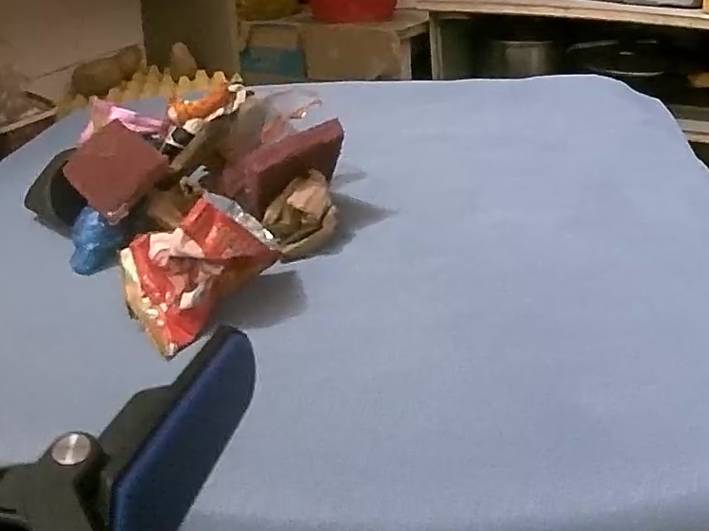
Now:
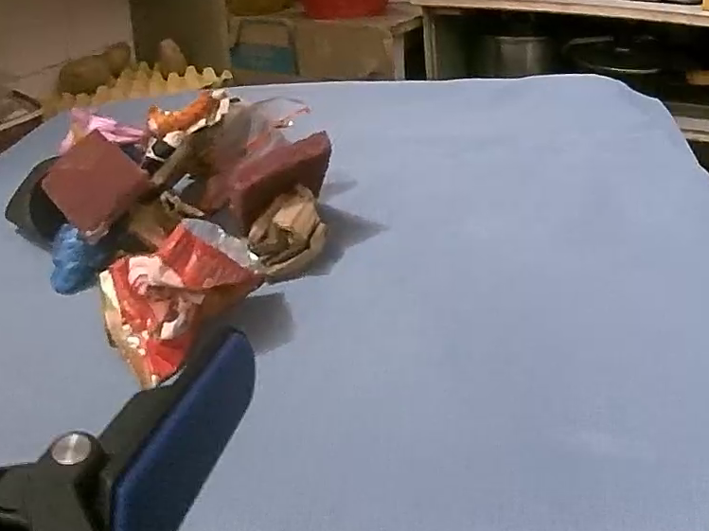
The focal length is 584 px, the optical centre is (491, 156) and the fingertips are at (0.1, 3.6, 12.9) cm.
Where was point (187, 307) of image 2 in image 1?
[206, 278]
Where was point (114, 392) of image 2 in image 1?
[132, 364]
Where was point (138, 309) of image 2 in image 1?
[158, 283]
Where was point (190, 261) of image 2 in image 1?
[210, 233]
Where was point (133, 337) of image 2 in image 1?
[153, 309]
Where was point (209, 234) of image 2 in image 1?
[229, 209]
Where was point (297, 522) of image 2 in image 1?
[308, 476]
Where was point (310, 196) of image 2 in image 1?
[323, 181]
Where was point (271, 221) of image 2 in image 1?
[285, 203]
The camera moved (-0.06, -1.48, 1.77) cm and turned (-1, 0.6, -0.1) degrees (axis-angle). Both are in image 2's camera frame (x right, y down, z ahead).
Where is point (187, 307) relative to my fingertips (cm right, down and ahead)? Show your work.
In image 1: (206, 278)
Lens distortion: too large to triangulate
Estimated depth ≈ 23.1 cm
Right of the camera ≈ -13.7 cm
Down from the camera ≈ 6.8 cm
From the fingertips = (right, down, depth) - fingertips = (-13.7, 6.8, 23.1) - (0.1, 3.6, 12.9) = (-13.8, 3.2, 10.2) cm
Between the fingers? no
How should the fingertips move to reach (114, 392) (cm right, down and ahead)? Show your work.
In image 1: (132, 364)
Lens distortion: too large to triangulate
Estimated depth ≈ 21.5 cm
Right of the camera ≈ -17.7 cm
Down from the camera ≈ 11.1 cm
From the fingertips = (right, down, depth) - fingertips = (-17.7, 11.1, 21.5) - (0.1, 3.6, 12.9) = (-17.8, 7.5, 8.6) cm
Between the fingers? no
